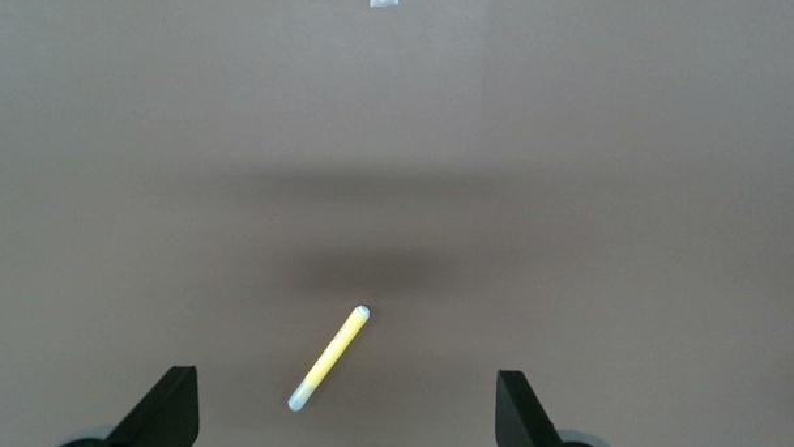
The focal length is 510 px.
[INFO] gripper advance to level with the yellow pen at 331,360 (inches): 13
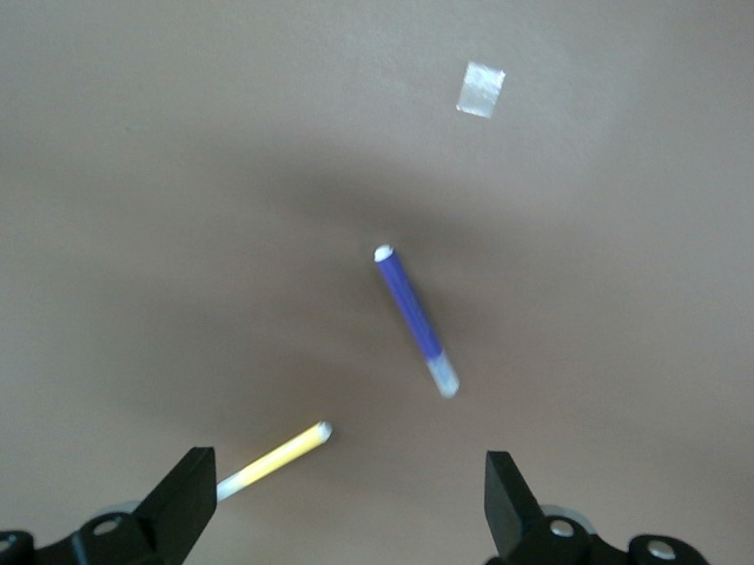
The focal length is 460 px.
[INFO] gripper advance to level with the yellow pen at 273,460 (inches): 9
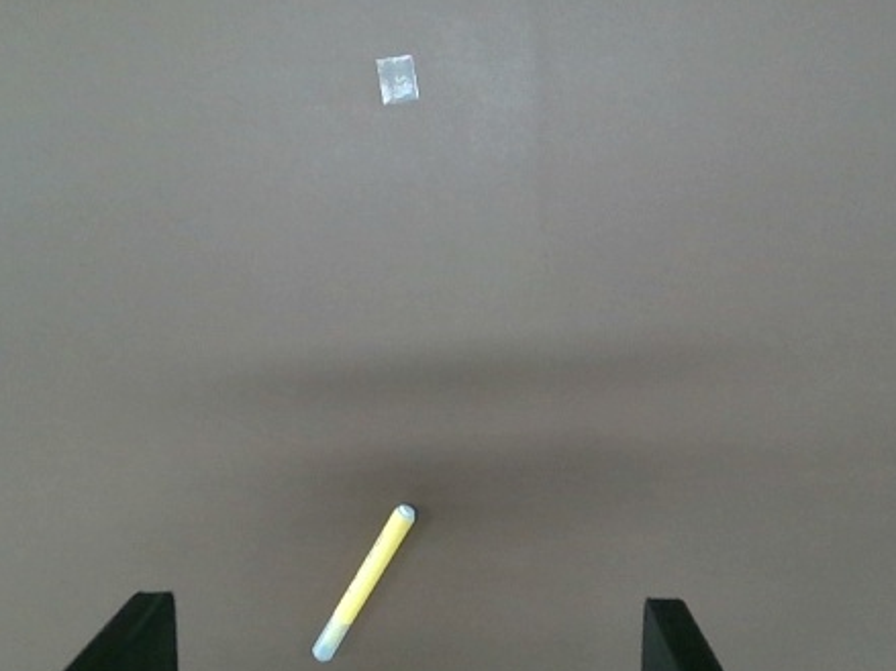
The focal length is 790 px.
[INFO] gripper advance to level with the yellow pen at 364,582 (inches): 15
